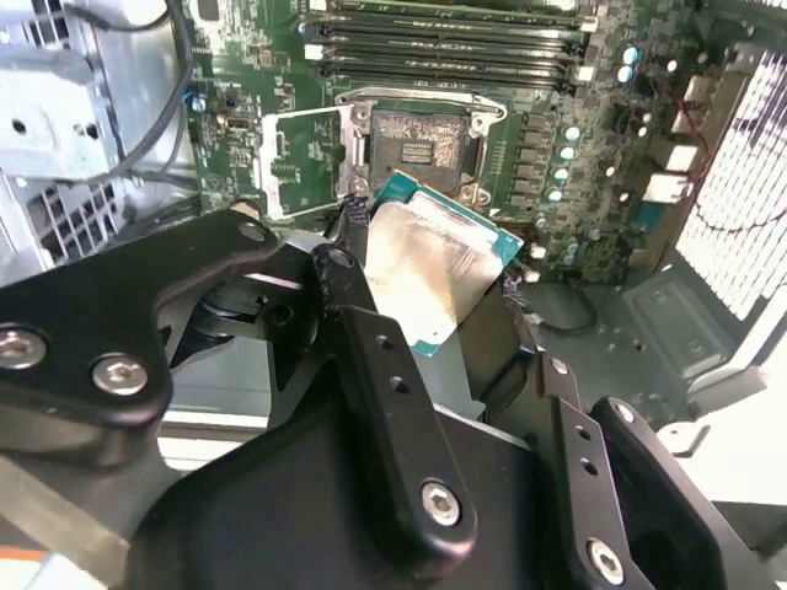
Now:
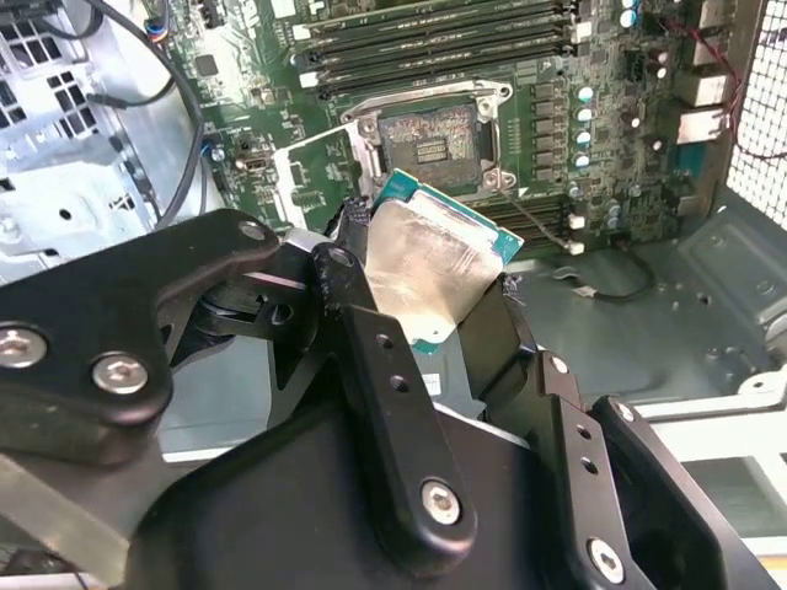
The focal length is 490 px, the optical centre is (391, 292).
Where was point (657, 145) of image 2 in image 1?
[623, 197]
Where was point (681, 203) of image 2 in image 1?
[633, 254]
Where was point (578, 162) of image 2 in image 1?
[551, 196]
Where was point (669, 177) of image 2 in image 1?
[626, 228]
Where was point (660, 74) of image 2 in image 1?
[641, 132]
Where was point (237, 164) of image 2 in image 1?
[218, 119]
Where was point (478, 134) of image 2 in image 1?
[466, 148]
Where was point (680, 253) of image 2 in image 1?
[624, 301]
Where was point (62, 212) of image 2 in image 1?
[15, 123]
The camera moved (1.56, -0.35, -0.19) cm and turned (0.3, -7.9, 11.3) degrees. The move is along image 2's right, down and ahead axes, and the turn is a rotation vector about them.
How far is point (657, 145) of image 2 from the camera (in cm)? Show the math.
Match in image 1: (623, 197)
Lens distortion: small
With the camera's turn undone = (623, 197) rotated by (-0.3, 7.9, -11.3) degrees = (686, 139)
Disparity in x = 686 - 657 = 29 px
Pixels from centre = 686 - 391 = 295 px
Depth = (focal length * move right - pixels from centre * move ahead) / disparity = (490 * 1.56 - 295 * (-0.19)) / 29 = (764.4 - (-56.05)) / 29 = 820.45 / 29 = 28.3 cm
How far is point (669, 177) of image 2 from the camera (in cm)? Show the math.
Match in image 1: (626, 228)
Lens distortion: small
With the camera's turn undone = (626, 228) rotated by (-0.3, 7.9, -11.3) degrees = (696, 170)
Disparity in x = 696 - 669 = 27 px
Pixels from centre = 696 - 391 = 305 px
Depth = (focal length * move right - pixels from centre * move ahead) / disparity = (490 * 1.56 - 305 * (-0.19)) / 27 = (764.4 - (-57.95)) / 27 = 822.35 / 27 = 30.5 cm
